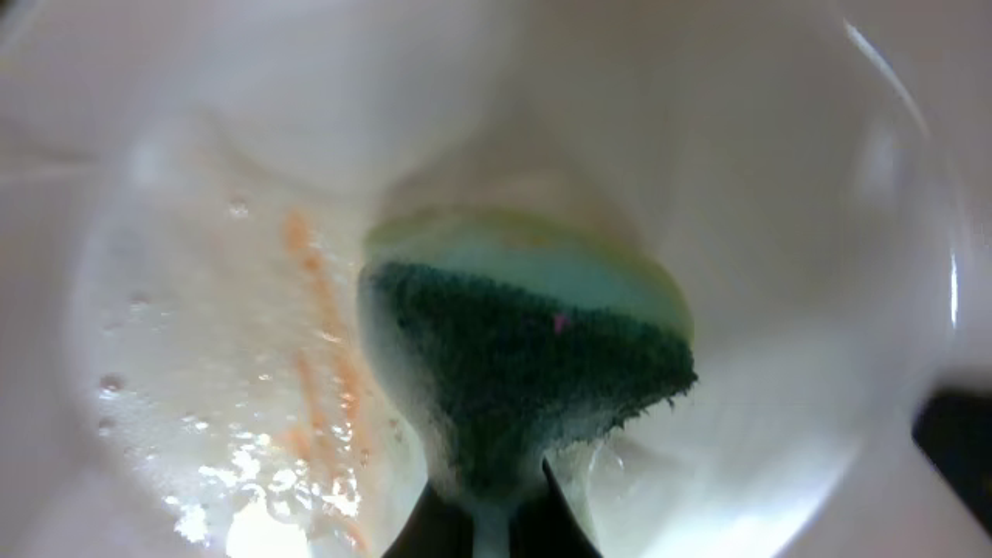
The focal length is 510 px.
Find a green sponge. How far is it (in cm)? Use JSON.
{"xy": [487, 281], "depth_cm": 8.3}
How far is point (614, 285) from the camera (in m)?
0.092
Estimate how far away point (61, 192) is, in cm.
8.1
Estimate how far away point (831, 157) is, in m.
0.092
